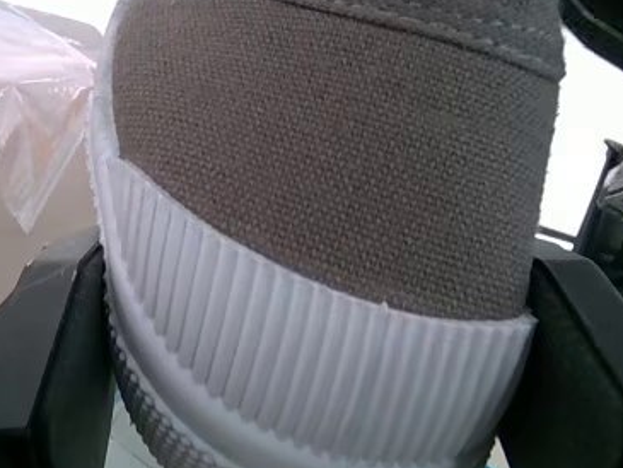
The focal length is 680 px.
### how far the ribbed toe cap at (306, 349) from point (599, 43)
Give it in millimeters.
102 mm

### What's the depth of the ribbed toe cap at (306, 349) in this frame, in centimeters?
6.6 cm

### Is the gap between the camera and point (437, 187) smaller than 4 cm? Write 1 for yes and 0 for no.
0

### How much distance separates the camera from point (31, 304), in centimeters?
7.2 cm

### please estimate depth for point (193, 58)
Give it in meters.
0.073 m

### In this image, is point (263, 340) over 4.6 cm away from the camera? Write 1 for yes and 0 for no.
1

